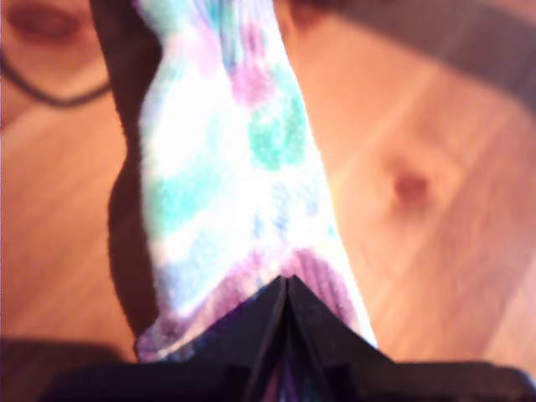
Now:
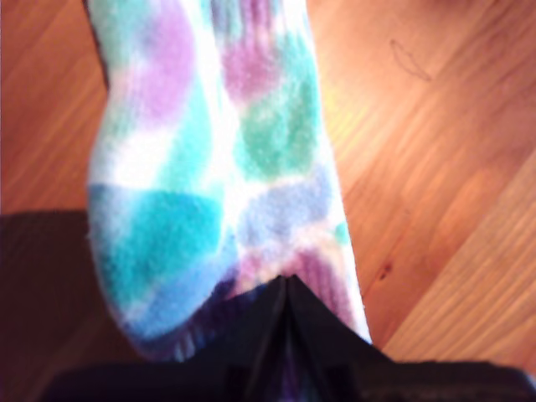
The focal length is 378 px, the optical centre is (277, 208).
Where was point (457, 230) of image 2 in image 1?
out of view
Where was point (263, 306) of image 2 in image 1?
on the gripper
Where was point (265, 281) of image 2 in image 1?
moved
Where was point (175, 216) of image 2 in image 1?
out of view
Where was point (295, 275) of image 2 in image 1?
moved
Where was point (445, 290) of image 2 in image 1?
out of view
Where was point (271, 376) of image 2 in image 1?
on the gripper
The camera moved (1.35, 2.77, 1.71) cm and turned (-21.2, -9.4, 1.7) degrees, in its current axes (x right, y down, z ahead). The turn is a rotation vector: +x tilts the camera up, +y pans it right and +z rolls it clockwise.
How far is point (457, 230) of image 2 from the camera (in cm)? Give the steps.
Match in image 1: out of view, so can't triangulate
Depth by eye ≈ 13.2 cm
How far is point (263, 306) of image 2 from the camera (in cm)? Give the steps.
Match in image 1: it moves with the camera, so can't triangulate
Depth by eye ≈ 10.6 cm
